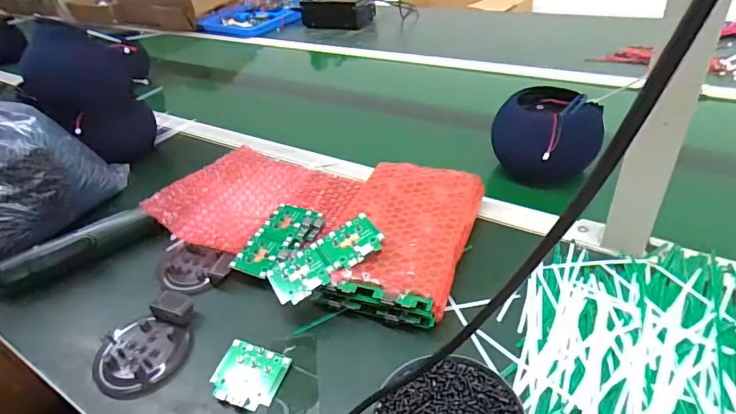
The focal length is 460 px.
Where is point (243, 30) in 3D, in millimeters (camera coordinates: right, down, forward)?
(-346, -491, 1267)

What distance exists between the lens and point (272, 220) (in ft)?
1.803

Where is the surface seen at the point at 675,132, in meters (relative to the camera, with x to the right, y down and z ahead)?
(0.259, -0.063, 0.383)

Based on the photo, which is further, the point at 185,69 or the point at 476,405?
the point at 185,69

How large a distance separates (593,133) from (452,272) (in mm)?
296

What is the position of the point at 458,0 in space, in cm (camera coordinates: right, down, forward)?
(53.1, -121.0, 267.7)

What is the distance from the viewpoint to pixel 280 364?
410 mm

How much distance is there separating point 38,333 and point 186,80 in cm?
98.6

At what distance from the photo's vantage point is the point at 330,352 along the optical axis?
422mm

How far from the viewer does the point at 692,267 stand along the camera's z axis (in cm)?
44.7

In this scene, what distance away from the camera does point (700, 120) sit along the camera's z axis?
747 mm

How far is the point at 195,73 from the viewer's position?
133.5 cm

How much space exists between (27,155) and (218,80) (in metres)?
0.906

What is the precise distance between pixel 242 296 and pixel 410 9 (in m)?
1.135

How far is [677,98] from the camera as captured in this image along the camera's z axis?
0.375 m

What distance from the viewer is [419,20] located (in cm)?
135.1

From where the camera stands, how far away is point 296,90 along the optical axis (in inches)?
57.62

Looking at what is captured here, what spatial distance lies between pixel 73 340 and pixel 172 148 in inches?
14.97

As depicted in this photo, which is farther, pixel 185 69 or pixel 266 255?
pixel 185 69

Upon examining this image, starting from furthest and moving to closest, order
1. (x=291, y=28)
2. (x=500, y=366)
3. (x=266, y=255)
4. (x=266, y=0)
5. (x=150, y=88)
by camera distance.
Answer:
1. (x=266, y=0)
2. (x=291, y=28)
3. (x=150, y=88)
4. (x=266, y=255)
5. (x=500, y=366)

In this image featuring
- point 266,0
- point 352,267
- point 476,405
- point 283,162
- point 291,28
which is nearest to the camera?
point 476,405

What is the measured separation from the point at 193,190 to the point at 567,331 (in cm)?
44.3

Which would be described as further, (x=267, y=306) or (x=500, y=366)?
(x=267, y=306)
